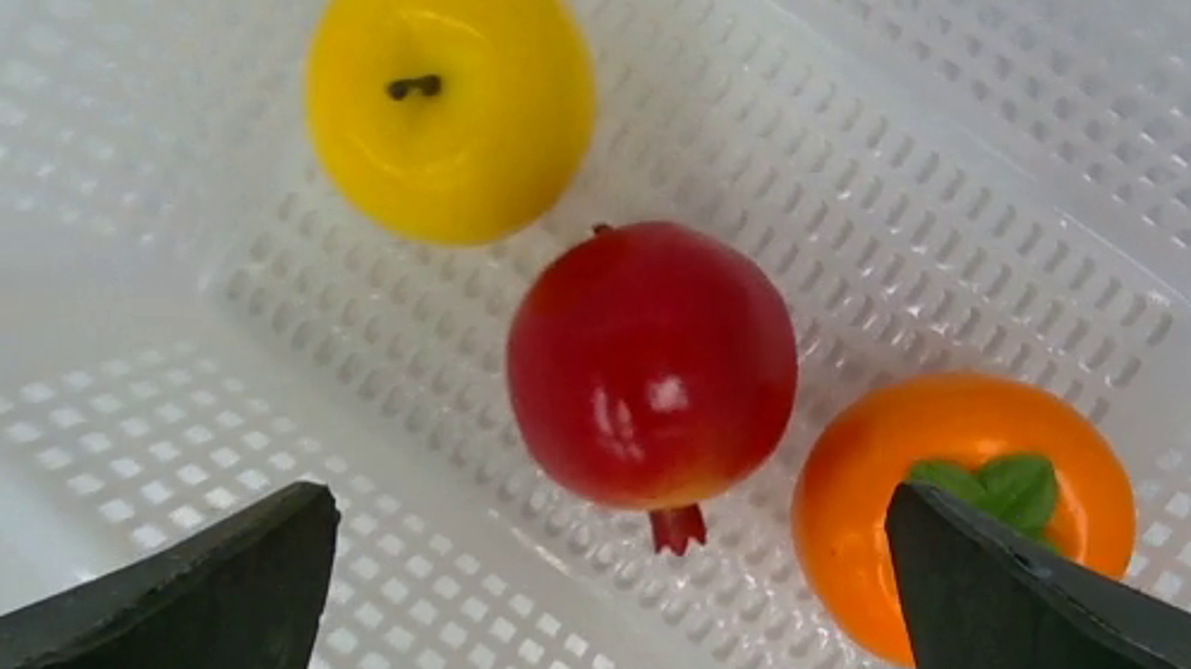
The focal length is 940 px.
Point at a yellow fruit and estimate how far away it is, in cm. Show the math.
Pixel: (449, 65)
Edge pixels: (307, 92), (593, 92)
Apparent size = 593 - 307 = 286 px
Actual size ≈ 7.4 cm
Distance = focal length × actual size / apparent size = 940 × 7.4 / 286 = 24.3 cm
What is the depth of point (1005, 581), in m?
0.106
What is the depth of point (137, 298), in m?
0.292
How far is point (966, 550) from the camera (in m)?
0.118
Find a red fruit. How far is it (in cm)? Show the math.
Pixel: (650, 363)
Edge pixels: (533, 290), (772, 450)
Apparent size = √((772 - 533)² + (450 - 290)²) = 288 px
Actual size ≈ 7.4 cm
Distance = focal length × actual size / apparent size = 940 × 7.4 / 288 = 24.2 cm
